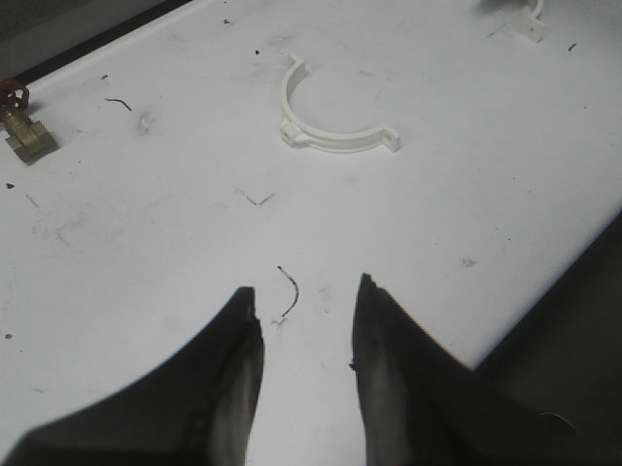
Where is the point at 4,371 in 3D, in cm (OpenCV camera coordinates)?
(-21.9, 11.4, 34.2)

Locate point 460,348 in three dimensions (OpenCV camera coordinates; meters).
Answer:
(0.105, 0.097, 0.340)

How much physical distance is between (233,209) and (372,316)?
314mm

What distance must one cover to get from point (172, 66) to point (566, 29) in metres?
0.424

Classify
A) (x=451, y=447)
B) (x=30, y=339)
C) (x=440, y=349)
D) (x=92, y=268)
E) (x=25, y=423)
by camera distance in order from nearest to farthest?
(x=451, y=447), (x=440, y=349), (x=25, y=423), (x=30, y=339), (x=92, y=268)

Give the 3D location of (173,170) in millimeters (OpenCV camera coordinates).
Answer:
(-125, -37, 433)

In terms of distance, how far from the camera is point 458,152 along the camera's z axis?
0.434 m

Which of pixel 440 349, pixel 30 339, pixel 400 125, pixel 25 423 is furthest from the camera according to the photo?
pixel 400 125

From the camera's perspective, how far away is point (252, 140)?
0.449m

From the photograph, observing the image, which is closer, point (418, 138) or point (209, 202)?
point (209, 202)

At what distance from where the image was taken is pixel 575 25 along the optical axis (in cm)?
52.3

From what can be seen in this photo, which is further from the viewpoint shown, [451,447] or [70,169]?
[70,169]

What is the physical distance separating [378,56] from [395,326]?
451 mm

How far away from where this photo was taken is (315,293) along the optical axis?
1.201ft

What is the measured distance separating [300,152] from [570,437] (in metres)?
0.389

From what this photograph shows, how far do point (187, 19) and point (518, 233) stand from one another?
420mm

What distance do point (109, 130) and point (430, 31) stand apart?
0.351 m

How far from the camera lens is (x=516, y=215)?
398 mm

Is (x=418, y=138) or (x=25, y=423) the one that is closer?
(x=25, y=423)

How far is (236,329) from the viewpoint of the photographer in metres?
0.095

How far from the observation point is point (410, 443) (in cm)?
7.7

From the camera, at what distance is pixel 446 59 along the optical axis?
500 mm

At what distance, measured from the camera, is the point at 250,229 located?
39.8 cm
